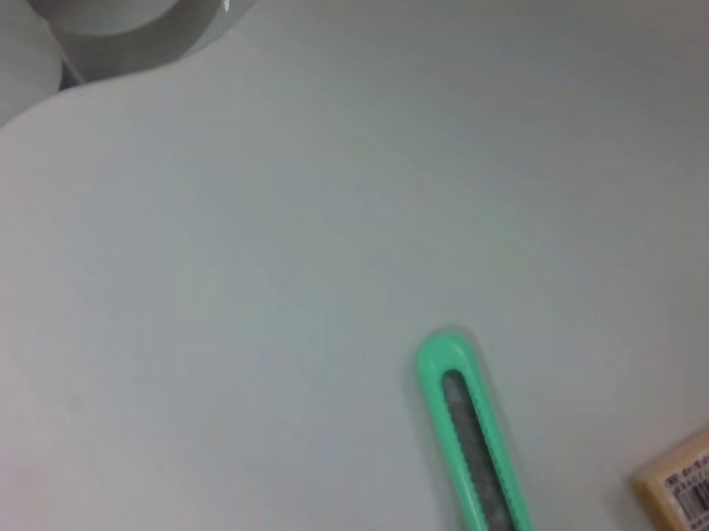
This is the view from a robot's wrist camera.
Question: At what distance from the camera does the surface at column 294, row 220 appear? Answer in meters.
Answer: About 0.211 m

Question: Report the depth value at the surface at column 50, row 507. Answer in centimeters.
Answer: About 19.6 cm

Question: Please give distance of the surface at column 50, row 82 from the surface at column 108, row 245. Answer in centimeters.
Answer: About 55.9 cm

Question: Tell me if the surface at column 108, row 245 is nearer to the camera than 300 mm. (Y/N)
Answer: Y

